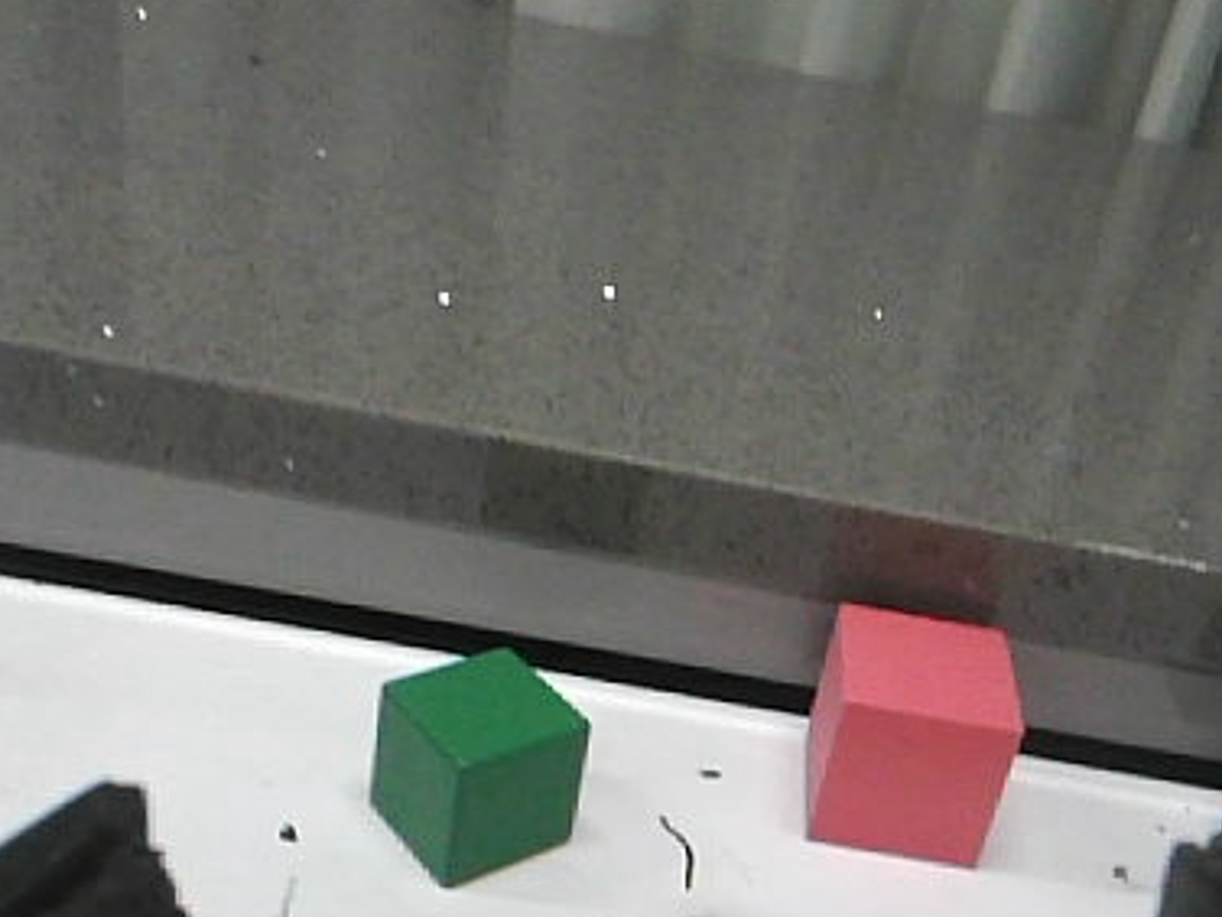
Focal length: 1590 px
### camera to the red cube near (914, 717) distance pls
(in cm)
50.9

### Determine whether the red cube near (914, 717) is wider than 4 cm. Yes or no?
Yes

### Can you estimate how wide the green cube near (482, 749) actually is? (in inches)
2.9

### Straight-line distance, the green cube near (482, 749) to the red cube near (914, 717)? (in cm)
13.8

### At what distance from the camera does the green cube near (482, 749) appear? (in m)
0.473

